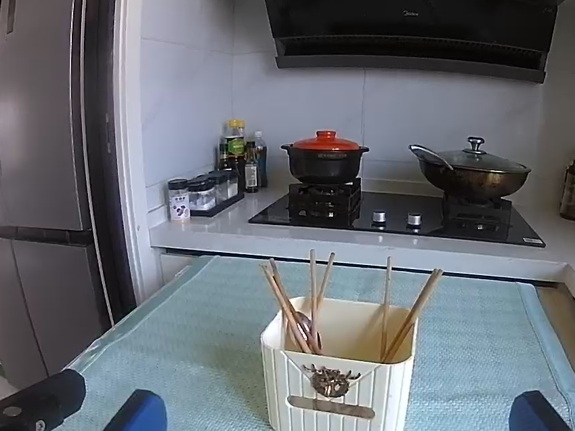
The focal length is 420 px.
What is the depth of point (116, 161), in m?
0.88
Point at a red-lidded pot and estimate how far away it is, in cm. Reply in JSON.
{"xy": [324, 154], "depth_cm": 109.6}
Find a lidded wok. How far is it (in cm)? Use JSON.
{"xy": [472, 176], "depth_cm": 98.4}
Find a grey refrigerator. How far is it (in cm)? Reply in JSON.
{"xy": [28, 139], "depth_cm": 93.2}
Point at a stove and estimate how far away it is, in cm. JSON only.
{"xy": [397, 218], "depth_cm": 110.6}
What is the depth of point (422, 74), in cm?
126.8
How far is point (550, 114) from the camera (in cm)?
122.2
